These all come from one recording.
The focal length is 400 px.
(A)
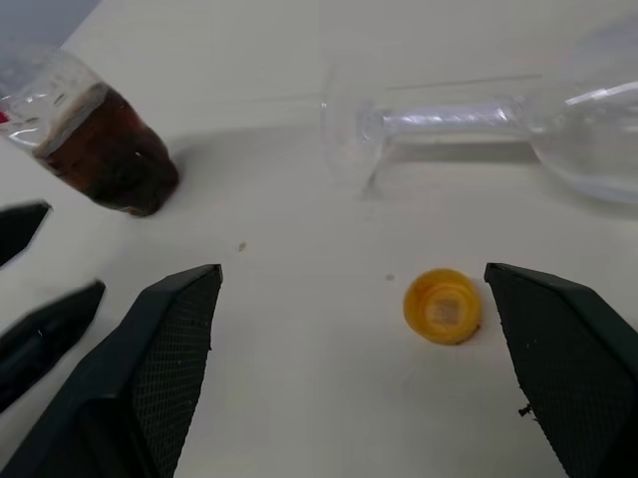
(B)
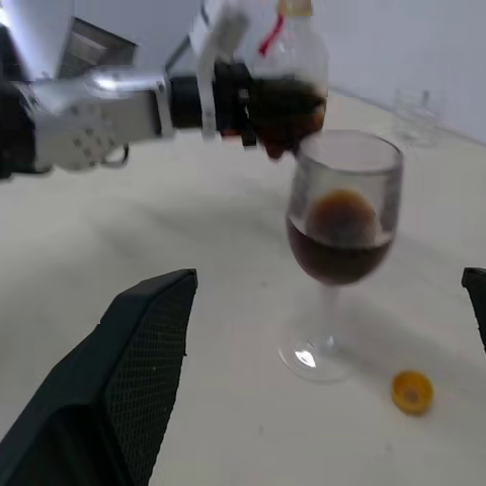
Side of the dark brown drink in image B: right.
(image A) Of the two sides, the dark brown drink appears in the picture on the left.
